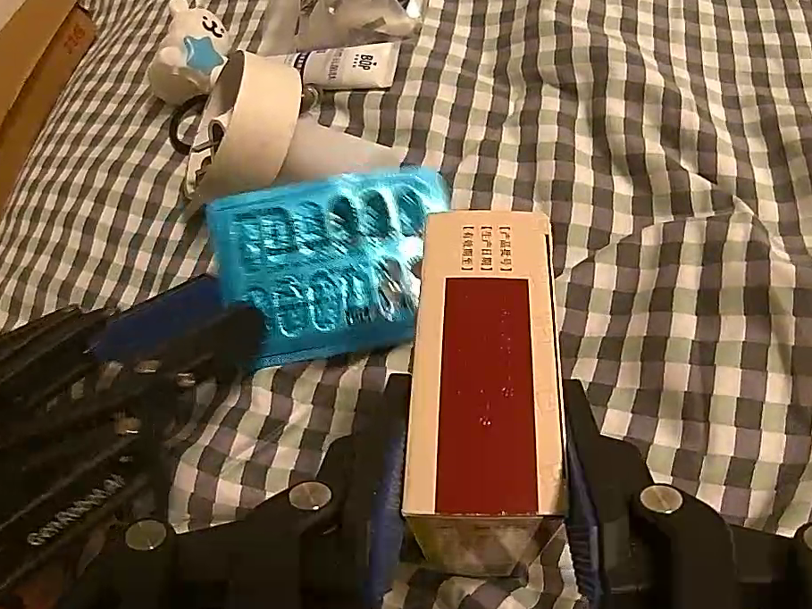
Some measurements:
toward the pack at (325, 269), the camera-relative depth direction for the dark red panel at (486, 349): farther
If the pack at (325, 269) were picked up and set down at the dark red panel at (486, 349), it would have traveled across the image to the right.
